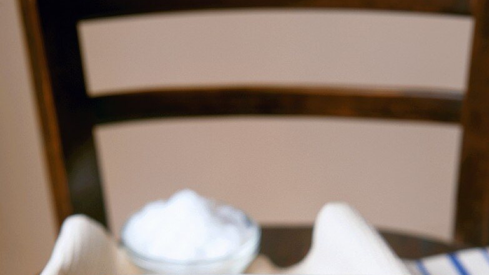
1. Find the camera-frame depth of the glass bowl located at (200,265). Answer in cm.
roughly 75.5 centimetres
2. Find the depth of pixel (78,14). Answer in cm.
roughly 82.4 centimetres
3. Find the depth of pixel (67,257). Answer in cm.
roughly 70.8 centimetres
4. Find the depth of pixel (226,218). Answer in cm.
roughly 81.2 centimetres
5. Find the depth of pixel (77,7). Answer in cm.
roughly 81.9 centimetres
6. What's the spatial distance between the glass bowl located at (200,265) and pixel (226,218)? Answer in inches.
roughly 2.7 inches
